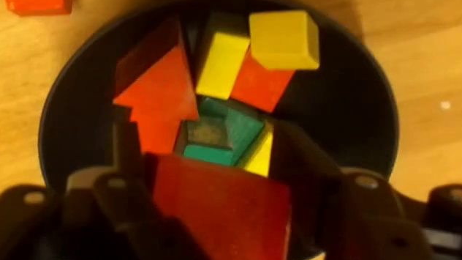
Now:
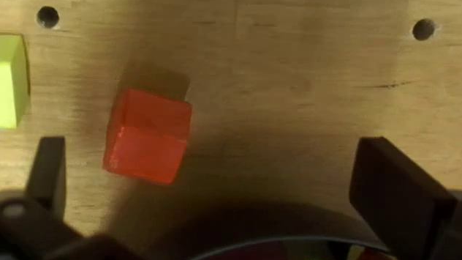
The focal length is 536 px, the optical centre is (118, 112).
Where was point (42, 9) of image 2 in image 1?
out of view
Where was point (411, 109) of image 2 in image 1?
out of view
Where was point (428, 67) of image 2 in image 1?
out of view
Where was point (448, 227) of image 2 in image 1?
on the gripper
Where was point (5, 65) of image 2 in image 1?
out of view
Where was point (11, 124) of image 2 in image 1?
out of view
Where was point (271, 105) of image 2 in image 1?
out of view
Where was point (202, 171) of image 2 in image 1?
out of view
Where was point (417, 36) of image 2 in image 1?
out of view
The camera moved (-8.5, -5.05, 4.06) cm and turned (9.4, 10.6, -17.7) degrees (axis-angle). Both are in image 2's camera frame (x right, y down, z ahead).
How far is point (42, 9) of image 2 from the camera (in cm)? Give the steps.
In image 1: out of view, so can't triangulate
Depth ≈ 22.9 cm
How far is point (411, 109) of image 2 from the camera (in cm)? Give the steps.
In image 1: out of view, so can't triangulate
Depth ≈ 23.9 cm
